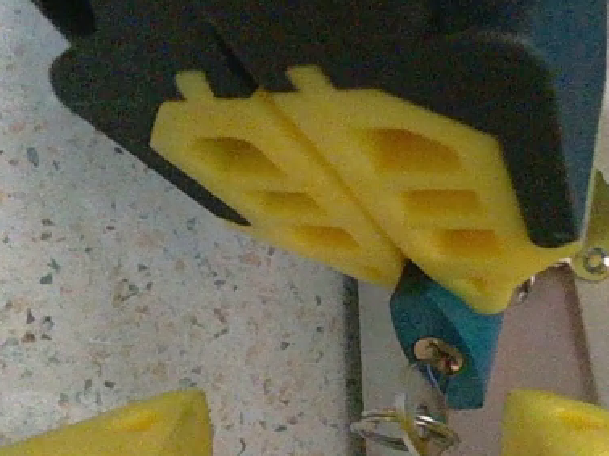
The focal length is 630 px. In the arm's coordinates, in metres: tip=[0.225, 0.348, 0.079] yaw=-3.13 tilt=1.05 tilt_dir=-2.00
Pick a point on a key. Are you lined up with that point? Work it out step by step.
Key: at (424, 403)
Spot straight below the gripper: (179, 444)
Gap right in the picture ~ 0.011 m
Gap up in the picture ~ 0.002 m
Picture right, in the arm's axes = (cos(yaw), sin(yaw)) = (cos(-3.13), sin(-3.13)) = (-1.000, -0.012)
Picture up, in the arm's axes = (-sin(yaw), cos(yaw)) = (0.012, -1.000)
Move = gap right * picture right + gap up * picture up = 0.011 * (-1.000, -0.012) + 0.002 * (0.012, -1.000) = (-0.011, -0.002) m
New position = tip + move = (0.225, 0.348) + (-0.011, -0.002) = (0.214, 0.346) m
Length of the move = sqrt((-0.011)**2 + (-0.002)**2) = 0.011 m
Lined up (within 0.02 m)? 0.011 < 0.02, so yes
